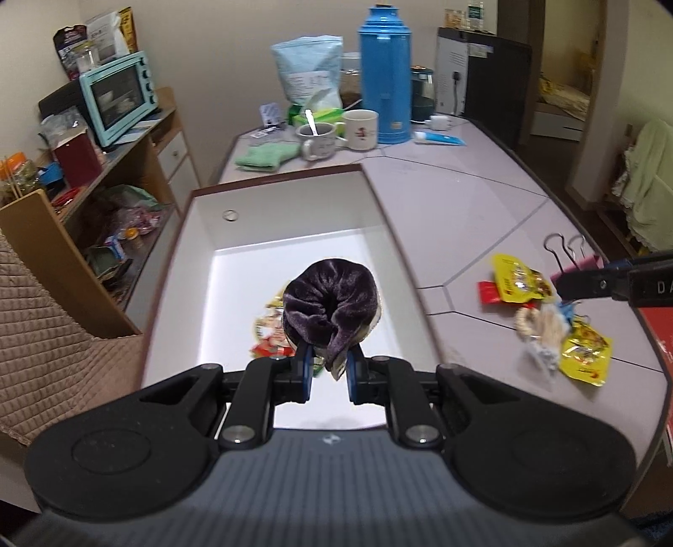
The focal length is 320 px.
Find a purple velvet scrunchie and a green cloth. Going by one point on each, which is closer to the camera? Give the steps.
Purple velvet scrunchie: at (330, 302), depth ≈ 13.7 cm
Green cloth: at (267, 156), depth ≈ 67.1 cm
Compare the depths: 13.7 < 67.1
Closer to the camera: purple velvet scrunchie
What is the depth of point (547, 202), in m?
0.541
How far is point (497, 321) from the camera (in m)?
0.362
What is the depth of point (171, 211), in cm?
116.9
